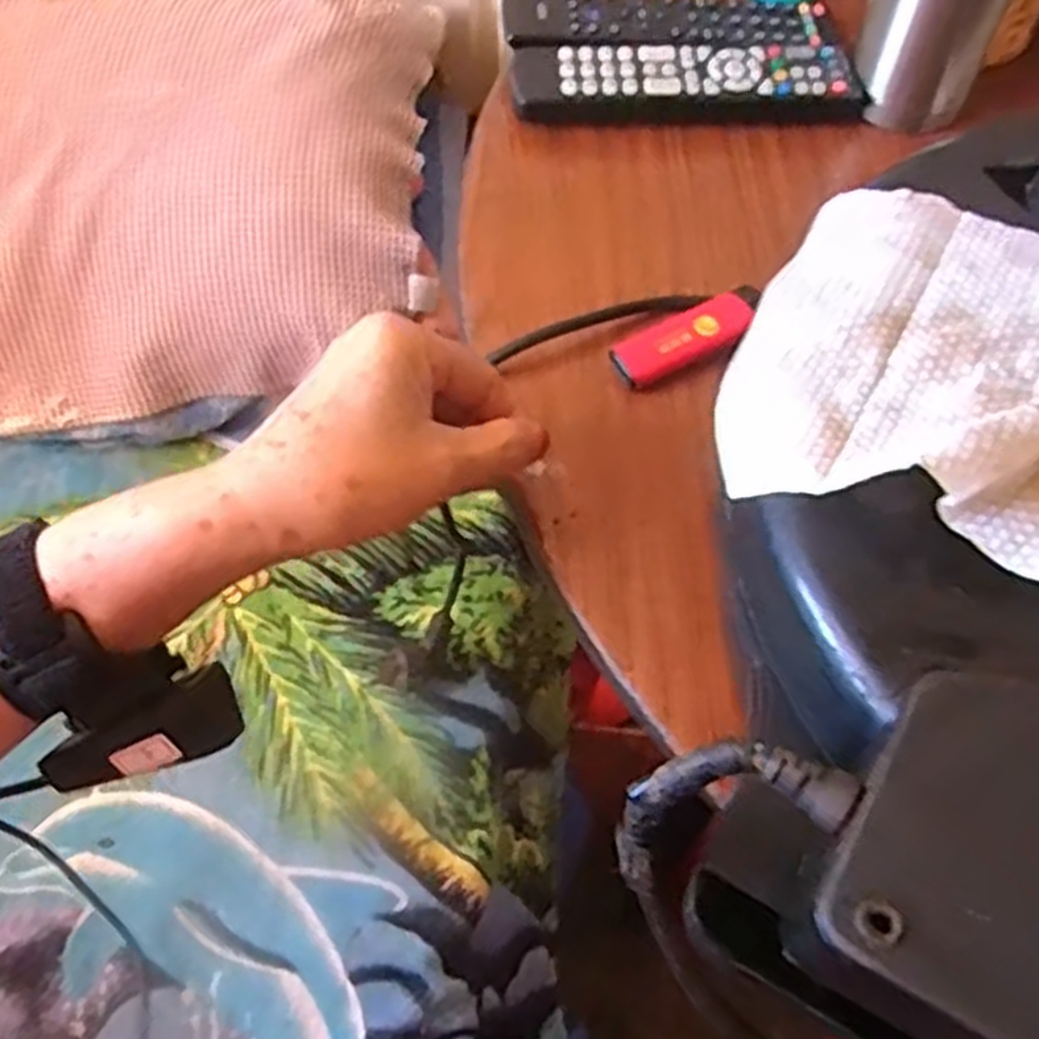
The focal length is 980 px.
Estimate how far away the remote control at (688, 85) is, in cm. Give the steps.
Opposite edges: (511, 85), (860, 85)
True span across the view ≈ 19.4 cm
Span in pixels = 860 − 511 = 349 px
Depth = focal length × true span ÷ span in pixels = 980 × 19.4 ÷ 349 = 54.5 cm
